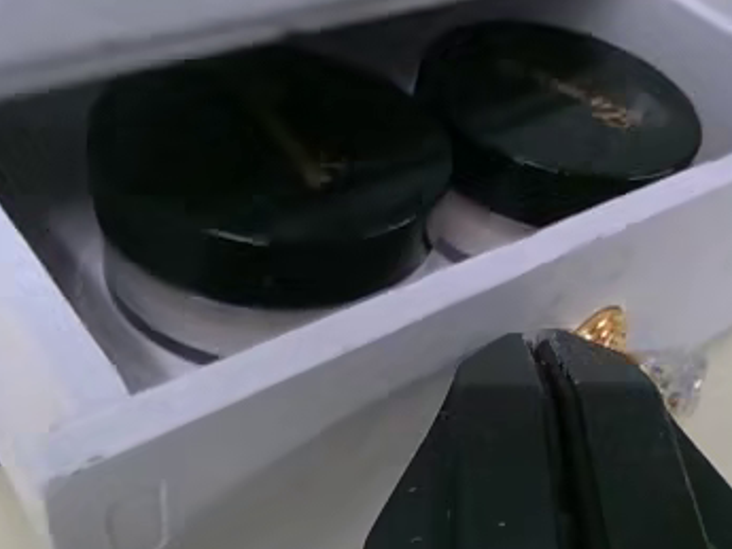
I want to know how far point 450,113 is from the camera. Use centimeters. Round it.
The camera is 13 centimeters from point 450,113.
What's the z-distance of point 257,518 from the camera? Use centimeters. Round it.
Depth: 9 centimeters.
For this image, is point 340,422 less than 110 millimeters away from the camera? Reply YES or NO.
YES
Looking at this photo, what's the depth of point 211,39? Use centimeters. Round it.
11 centimeters, roughly.
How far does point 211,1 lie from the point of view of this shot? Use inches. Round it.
Roughly 4 inches from the viewpoint.
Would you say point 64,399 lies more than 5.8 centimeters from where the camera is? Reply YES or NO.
YES
